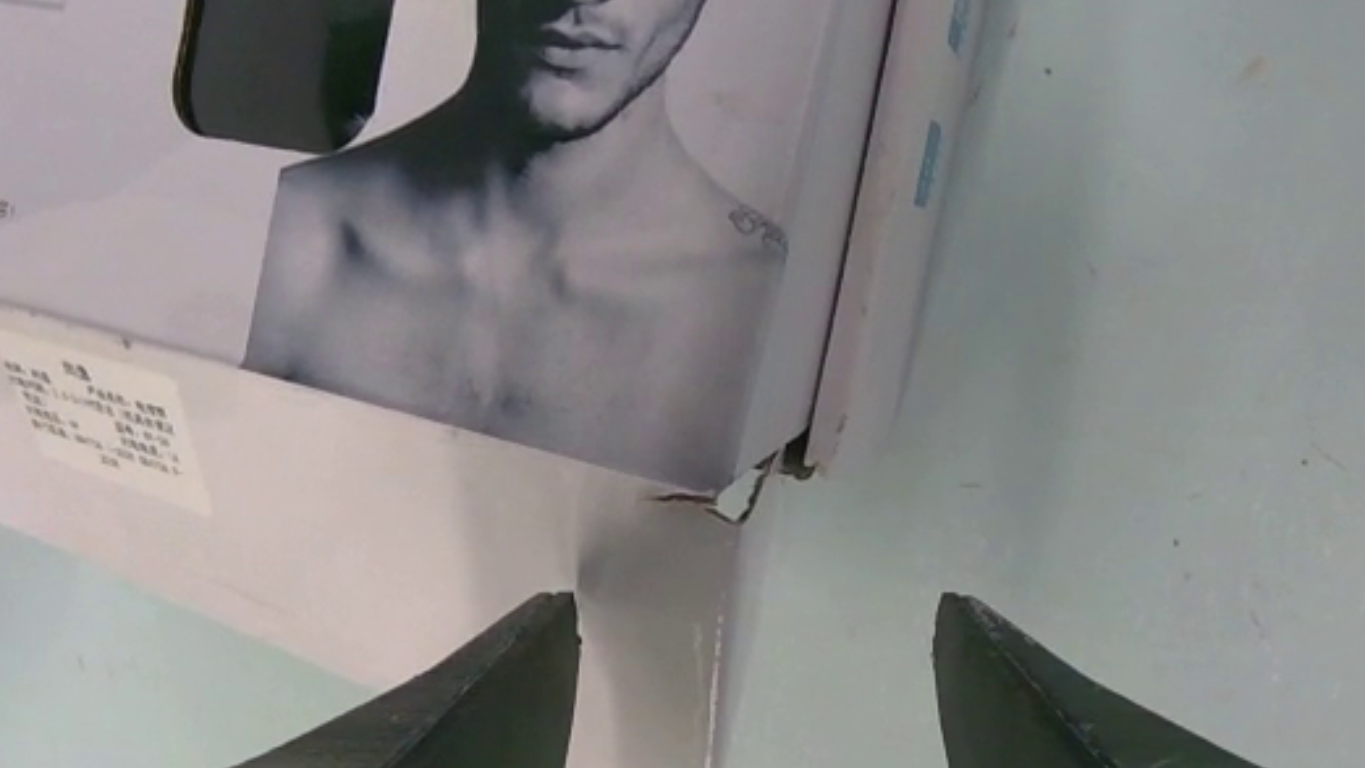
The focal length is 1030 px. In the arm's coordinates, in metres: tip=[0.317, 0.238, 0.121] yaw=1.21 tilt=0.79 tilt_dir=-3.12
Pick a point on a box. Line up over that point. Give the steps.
Box: pixel (391, 226)
Going straight down, the gripper lands at: (770, 605)
Offset right in the image ≈ -0.064 m
Offset up in the image ≈ 0.058 m
Image right, in the arm's axes = (cos(yaw), sin(yaw)) = (cos(1.21), sin(1.21)) = (0.353, 0.936)
Image up, in the arm's axes = (-sin(yaw), cos(yaw)) = (-0.936, 0.353)
Move = offset right * image right + offset up * image up = -0.064 * (0.353, 0.936) + 0.058 * (-0.936, 0.353) = (-0.077, -0.039) m
Goal = tip + move = (0.317, 0.238) + (-0.077, -0.039) = (0.240, 0.199) m
Length of the move = sqrt((-0.077)^2 + (-0.039)^2) = 0.086 m
Lined up already (within 0.02 m)? 0.086 >= 0.02, so no
